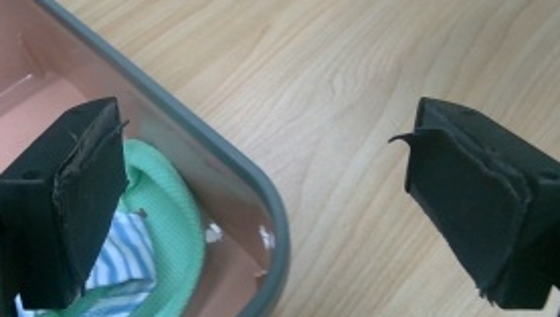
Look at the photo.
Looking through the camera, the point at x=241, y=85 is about 298mm away.
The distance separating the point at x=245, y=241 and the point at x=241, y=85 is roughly 116mm.
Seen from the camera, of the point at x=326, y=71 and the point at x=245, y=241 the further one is the point at x=326, y=71.
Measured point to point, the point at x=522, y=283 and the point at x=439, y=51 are 251mm apart.
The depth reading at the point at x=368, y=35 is 316mm.
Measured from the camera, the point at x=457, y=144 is 90mm away.
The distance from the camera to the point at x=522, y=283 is 81mm.
